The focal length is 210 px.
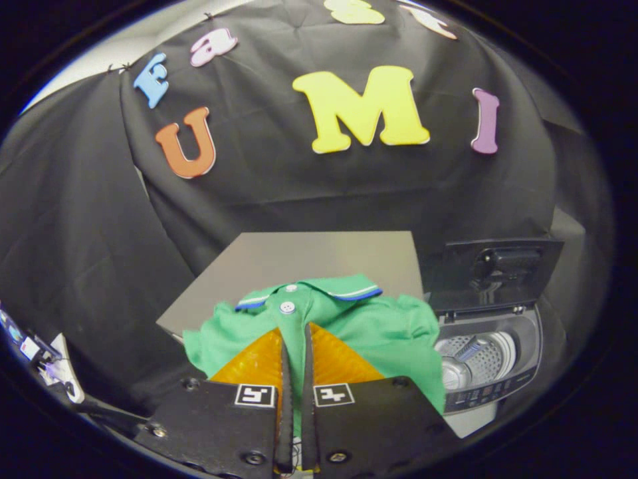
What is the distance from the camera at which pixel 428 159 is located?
22.48 inches

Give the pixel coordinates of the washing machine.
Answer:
(490, 359)

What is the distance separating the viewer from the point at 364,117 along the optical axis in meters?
0.519

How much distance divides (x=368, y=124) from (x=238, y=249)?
53.2 centimetres

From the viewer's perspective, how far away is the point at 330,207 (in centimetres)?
73.6

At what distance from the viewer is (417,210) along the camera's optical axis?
0.688 meters

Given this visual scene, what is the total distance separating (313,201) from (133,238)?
2.477ft

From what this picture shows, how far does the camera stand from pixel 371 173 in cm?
63.6

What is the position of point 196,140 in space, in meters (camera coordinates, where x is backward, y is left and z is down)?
(-0.609, 0.439, -0.422)

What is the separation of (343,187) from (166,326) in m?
0.643

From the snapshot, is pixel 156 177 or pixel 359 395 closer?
pixel 359 395

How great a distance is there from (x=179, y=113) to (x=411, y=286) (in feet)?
3.045

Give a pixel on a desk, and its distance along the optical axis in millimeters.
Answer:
(300, 257), 371 millimeters

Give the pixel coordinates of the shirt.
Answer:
(373, 326)

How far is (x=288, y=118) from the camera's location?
55.1 centimetres

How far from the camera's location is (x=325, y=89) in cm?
47.1

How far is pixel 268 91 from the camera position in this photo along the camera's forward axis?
1.604ft

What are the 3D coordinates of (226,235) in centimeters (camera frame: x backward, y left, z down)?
(-86.0, 39.3, -1.9)

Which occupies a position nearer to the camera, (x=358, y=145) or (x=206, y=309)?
(x=206, y=309)
